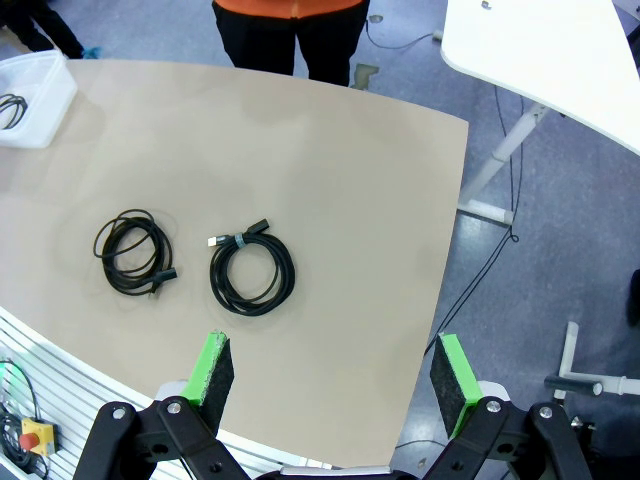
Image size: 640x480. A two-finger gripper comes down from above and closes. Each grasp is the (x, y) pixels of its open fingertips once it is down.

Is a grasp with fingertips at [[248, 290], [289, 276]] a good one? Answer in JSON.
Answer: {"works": false, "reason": "too_narrow"}

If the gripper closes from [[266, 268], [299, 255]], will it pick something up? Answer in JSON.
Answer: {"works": true}

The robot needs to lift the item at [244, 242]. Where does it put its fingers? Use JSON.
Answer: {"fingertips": [[243, 322], [248, 291]]}

